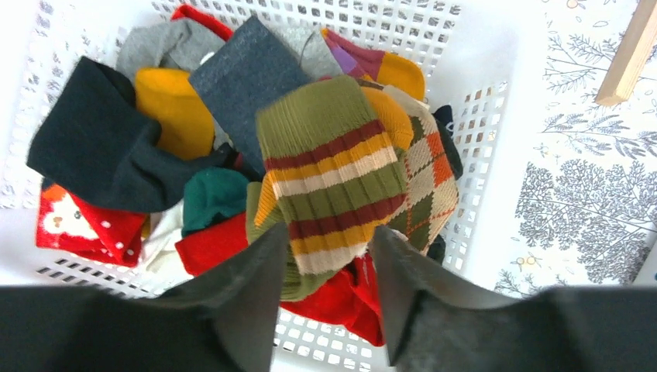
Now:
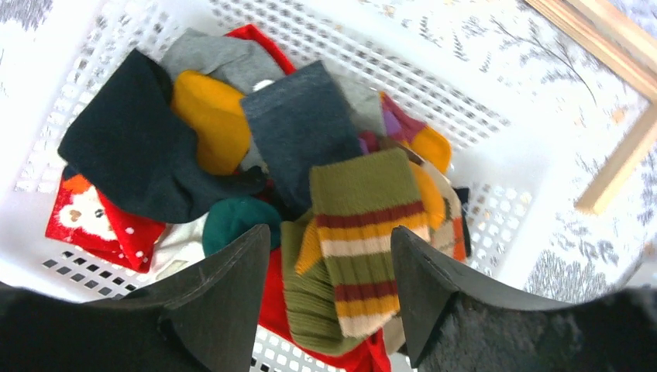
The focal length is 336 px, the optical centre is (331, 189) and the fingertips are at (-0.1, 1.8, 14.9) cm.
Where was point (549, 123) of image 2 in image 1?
out of view
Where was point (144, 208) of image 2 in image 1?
[114, 200]
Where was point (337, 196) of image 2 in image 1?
[285, 137]
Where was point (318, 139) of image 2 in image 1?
[271, 95]
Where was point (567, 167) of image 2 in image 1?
[540, 33]
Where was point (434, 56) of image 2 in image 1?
out of view
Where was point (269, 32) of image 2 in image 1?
[203, 7]
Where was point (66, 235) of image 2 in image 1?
[53, 242]
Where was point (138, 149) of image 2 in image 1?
[101, 147]
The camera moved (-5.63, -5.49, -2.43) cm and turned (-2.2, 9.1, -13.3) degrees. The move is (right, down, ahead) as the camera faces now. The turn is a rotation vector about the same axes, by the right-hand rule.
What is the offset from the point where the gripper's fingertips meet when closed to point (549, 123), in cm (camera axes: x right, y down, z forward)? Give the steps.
Same point in image 1: out of view, so can't triangulate
Estimated depth ≈ 22.6 cm
Right of the camera = (x - centre x) · depth / focal length = (549 - 331) · 22.6 / 336 = 14.7 cm
Down from the camera = (y - centre y) · depth / focal length = (123 - 189) · 22.6 / 336 = -4.4 cm
From the fingertips = (right, down, depth) - fingertips = (14.7, -4.4, 22.6) - (-0.1, 1.8, 14.9) = (14.8, -6.2, 7.7) cm
Would closing now pinch that exact spot? no
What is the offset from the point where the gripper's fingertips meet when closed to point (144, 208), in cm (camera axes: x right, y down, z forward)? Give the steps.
Same point in image 1: (114, 200)
Lens distortion: small
Without the rotation = (114, 200) rotated by (2.2, -9.1, 13.3) degrees = (34, 124)
Shift in x = 34 - 144 = -110 px
Pixels from centre = 34 - 331 = -297 px
Depth = (focal length · move right - pixels from centre · move ahead) / shift = (336 · (-5.63) - (-297) · (-2.43)) / (-110) = (-1891.68 - 721.71) / (-110) = -2613.39 / (-110) = 23.8 cm
Right of the camera = (x - centre x) · depth / focal length = (144 - 331) · 23.8 / 336 = -13.2 cm
Down from the camera = (y - centre y) · depth / focal length = (208 - 189) · 23.8 / 336 = 1.3 cm
From the fingertips = (right, down, depth) - fingertips = (-13.2, 1.3, 23.8) - (-0.1, 1.8, 14.9) = (-13.1, -0.5, 8.9) cm
Would closing now pinch that exact spot? no
